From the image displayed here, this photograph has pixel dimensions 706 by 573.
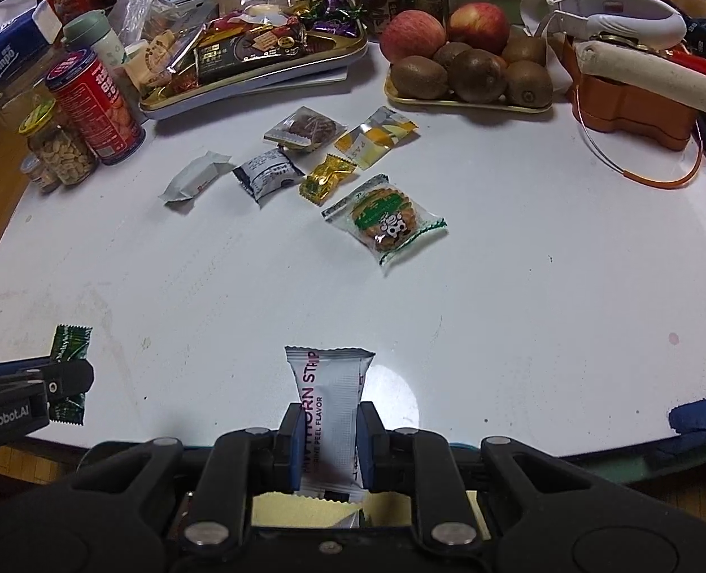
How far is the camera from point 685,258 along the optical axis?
296mm

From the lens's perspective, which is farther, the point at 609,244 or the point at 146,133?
the point at 146,133

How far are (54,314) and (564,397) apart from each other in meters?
0.492

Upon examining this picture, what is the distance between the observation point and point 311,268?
0.349m

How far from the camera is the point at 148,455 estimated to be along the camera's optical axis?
77mm

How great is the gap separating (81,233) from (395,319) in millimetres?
393

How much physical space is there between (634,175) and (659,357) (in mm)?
192

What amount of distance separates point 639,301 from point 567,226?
91 millimetres

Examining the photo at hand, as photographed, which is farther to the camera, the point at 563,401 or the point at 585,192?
the point at 585,192

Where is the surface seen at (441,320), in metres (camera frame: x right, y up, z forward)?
(0.066, -0.025, 0.307)

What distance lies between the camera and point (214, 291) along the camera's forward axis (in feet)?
1.161

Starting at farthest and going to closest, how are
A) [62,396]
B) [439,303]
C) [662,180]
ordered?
[662,180] → [439,303] → [62,396]

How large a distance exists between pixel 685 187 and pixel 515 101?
0.208 metres

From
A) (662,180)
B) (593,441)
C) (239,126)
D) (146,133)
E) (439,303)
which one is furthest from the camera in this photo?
(146,133)

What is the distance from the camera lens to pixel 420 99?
424 mm

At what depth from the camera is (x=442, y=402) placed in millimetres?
276

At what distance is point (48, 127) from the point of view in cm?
41.3

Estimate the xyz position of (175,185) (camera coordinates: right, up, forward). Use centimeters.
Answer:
(-18.4, 10.8, 40.4)

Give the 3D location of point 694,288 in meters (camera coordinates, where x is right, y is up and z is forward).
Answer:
(0.302, 0.003, 0.280)

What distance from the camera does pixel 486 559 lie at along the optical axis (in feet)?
0.160

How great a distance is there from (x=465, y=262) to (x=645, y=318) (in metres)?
0.159

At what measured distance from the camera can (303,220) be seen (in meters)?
0.377

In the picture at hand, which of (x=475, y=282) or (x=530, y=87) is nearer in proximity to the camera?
(x=475, y=282)
